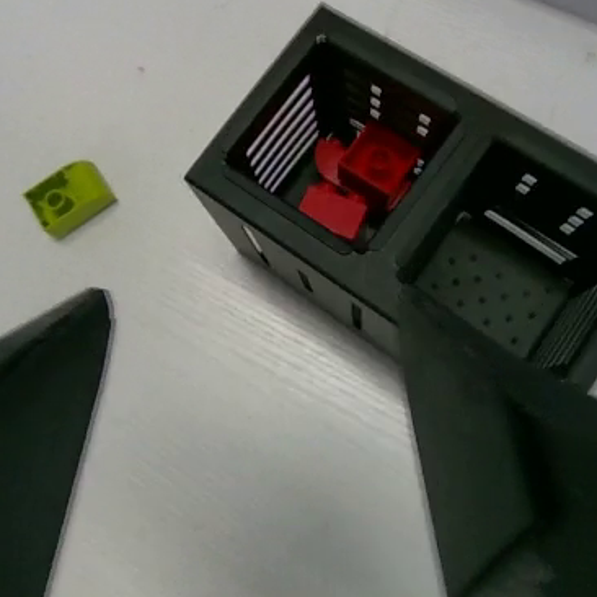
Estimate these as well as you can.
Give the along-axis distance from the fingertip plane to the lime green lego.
19.9 cm
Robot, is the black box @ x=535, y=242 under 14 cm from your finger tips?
no
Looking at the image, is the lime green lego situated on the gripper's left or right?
left
